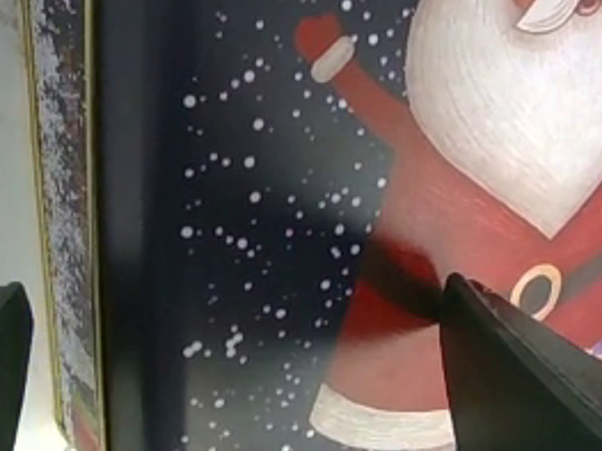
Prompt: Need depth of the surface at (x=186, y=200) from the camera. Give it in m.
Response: I'd say 0.120 meters.

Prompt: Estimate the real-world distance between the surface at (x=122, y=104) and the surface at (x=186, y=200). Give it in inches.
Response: About 0.6 inches, straight-line.

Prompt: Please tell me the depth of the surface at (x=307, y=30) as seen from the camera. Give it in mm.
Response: 120 millimeters, roughly.

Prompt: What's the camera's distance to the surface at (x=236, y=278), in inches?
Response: It's 5.1 inches away.

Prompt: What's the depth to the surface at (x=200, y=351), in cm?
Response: It's about 13.1 centimeters away.

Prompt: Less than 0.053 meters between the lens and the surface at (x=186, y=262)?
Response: No

